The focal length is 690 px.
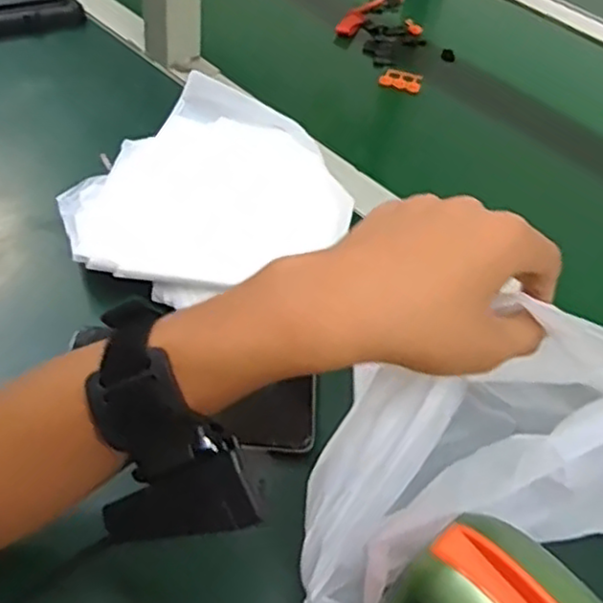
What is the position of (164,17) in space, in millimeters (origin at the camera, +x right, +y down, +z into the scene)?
(-130, -268, 622)

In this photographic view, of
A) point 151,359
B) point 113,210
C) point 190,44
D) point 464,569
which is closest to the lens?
point 151,359

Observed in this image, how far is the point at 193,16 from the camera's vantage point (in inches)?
25.16

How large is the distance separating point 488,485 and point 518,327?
74 millimetres

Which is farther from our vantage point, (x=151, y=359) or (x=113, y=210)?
(x=113, y=210)

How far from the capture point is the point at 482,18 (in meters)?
0.917

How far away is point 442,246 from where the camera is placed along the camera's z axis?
0.293 meters

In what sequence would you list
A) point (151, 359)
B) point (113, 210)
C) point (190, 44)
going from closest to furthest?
point (151, 359) < point (113, 210) < point (190, 44)

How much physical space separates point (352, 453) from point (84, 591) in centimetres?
14.8

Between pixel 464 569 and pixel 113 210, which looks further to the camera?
pixel 113 210

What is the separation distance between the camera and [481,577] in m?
0.304

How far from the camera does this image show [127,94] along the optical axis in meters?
0.636

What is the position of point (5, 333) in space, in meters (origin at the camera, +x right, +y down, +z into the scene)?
(-0.194, 0.020, 0.451)

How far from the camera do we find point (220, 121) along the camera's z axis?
552 mm

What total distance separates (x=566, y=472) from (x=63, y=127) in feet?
1.570

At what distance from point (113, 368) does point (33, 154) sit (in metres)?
0.358

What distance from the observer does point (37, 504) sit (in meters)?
0.307

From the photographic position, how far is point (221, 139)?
0.549 meters

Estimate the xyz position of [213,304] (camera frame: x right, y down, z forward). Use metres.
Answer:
(-0.038, 0.000, 0.295)

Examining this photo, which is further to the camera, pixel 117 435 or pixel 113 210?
pixel 113 210

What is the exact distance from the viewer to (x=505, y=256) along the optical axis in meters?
0.294

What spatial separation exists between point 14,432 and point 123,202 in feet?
0.852

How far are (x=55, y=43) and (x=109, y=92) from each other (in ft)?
0.337
